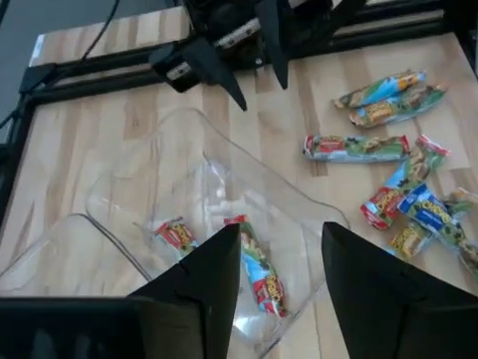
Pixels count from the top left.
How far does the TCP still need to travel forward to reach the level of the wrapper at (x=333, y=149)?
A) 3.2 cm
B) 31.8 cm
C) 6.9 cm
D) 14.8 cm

B

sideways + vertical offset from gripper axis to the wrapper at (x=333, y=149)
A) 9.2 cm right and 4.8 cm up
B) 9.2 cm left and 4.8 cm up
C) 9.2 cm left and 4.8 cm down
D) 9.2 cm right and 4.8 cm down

D

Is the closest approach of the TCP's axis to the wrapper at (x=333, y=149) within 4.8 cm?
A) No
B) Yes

A

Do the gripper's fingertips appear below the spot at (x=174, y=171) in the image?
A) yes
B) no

A

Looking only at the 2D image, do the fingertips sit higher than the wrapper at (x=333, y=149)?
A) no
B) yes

A

